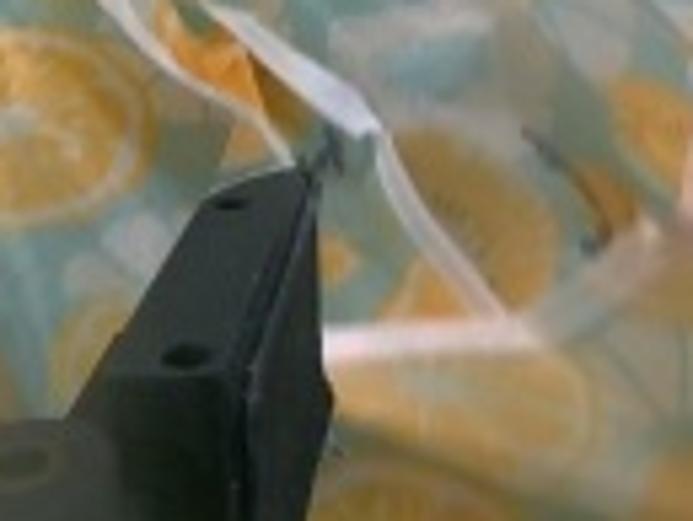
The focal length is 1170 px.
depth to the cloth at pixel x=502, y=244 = 7 inches
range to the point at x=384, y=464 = 6 inches
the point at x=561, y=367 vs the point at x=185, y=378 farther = the point at x=561, y=367
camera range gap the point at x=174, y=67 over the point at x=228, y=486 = 5 inches
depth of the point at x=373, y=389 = 6 inches
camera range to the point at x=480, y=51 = 8 inches
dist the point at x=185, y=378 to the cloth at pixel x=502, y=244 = 5 inches
